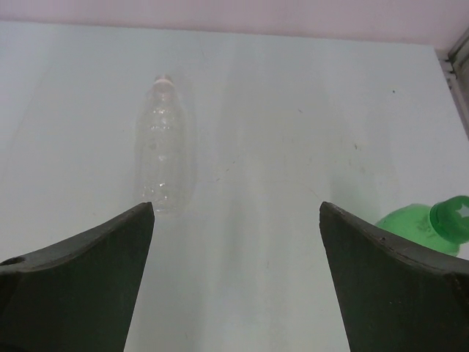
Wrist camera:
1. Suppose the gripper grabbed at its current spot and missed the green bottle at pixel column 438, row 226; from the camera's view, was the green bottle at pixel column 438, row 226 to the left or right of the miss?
right
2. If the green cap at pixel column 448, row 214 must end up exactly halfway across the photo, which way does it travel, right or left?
left
